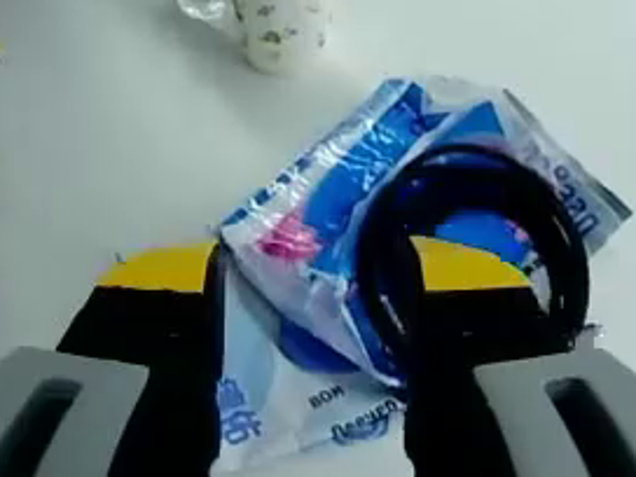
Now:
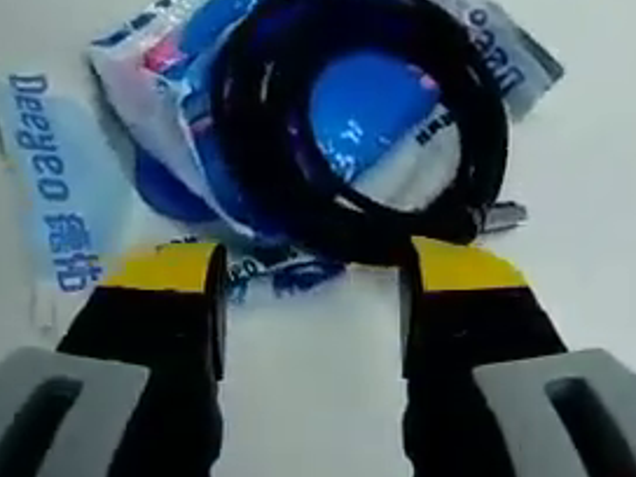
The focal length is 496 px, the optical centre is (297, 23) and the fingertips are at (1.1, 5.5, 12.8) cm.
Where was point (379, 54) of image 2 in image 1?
[483, 215]
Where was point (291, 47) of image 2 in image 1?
[414, 222]
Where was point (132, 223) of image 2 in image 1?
[276, 378]
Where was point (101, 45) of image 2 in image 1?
[229, 224]
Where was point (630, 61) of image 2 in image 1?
out of view
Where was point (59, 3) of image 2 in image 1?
[163, 173]
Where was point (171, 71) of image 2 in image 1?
[315, 256]
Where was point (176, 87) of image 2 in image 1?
[331, 278]
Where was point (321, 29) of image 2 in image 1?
[436, 201]
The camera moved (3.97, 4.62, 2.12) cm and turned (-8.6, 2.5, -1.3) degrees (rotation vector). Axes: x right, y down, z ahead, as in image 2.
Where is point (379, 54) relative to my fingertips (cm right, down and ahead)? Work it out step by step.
Match in image 1: (483, 215)
Lens distortion: too large to triangulate
Depth ≈ 19.3 cm
Right of the camera = (x − centre x) × depth / focal length = (379 − 297) × 19.3 / 496 = 3.2 cm
Down from the camera = (y − centre y) × depth / focal length = (54 − 23) × 19.3 / 496 = 1.2 cm
From the fingertips = (right, down, depth) − fingertips = (3.2, 1.2, 19.3) − (1.1, 5.5, 12.8) = (2.1, -4.3, 6.5) cm
Would closing now pinch that exact spot? no
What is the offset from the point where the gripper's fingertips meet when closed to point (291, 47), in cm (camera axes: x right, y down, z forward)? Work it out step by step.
Match in image 1: (414, 222)
Lens distortion: too large to triangulate
Depth ≈ 18.3 cm
Right of the camera = (x − centre x) × depth / focal length = (291 − 297) × 18.3 / 496 = -0.2 cm
Down from the camera = (y − centre y) × depth / focal length = (47 − 23) × 18.3 / 496 = 0.9 cm
From the fingertips = (right, down, depth) − fingertips = (-0.2, 0.9, 18.3) − (1.1, 5.5, 12.8) = (-1.3, -4.6, 5.5) cm
Would closing now pinch that exact spot? no
